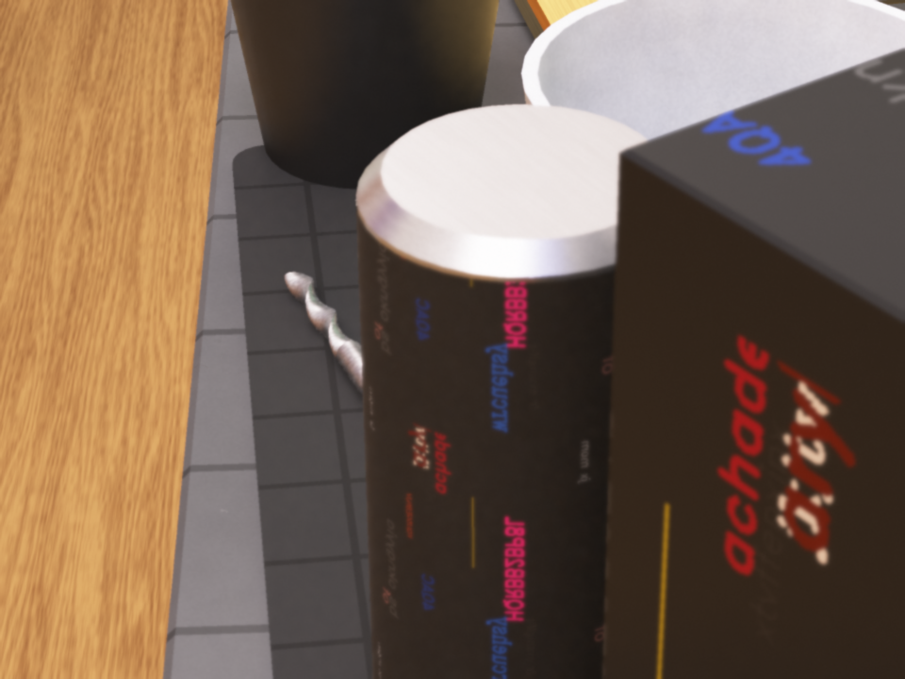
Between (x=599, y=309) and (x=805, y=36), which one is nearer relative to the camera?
(x=599, y=309)

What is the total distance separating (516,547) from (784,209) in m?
0.10

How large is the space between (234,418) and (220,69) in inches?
91.10

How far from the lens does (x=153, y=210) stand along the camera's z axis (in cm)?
255.8

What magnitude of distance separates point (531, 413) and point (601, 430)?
13 mm

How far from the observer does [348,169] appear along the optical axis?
0.65 meters

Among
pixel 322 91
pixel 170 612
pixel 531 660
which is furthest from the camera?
pixel 322 91

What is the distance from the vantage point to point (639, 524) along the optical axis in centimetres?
34.3

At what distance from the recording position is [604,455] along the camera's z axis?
0.38 meters

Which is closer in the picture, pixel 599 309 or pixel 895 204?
pixel 895 204

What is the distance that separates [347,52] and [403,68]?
16mm

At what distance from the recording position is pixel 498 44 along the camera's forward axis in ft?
2.41

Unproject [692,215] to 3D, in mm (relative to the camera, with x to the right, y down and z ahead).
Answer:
(31, -16, 309)

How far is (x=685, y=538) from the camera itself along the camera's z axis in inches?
13.18

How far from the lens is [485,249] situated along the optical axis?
0.36 m

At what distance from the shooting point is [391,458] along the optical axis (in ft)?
1.29

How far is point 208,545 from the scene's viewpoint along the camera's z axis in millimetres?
524

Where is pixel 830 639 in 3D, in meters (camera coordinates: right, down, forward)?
(0.049, 0.039, 0.314)

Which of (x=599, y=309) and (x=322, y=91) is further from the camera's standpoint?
(x=322, y=91)

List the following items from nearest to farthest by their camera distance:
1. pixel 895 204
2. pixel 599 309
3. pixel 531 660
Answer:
pixel 895 204 < pixel 599 309 < pixel 531 660

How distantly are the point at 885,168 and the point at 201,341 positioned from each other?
1.007ft

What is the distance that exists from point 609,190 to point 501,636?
77 mm

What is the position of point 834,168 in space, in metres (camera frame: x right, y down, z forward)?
(0.049, -0.022, 0.312)
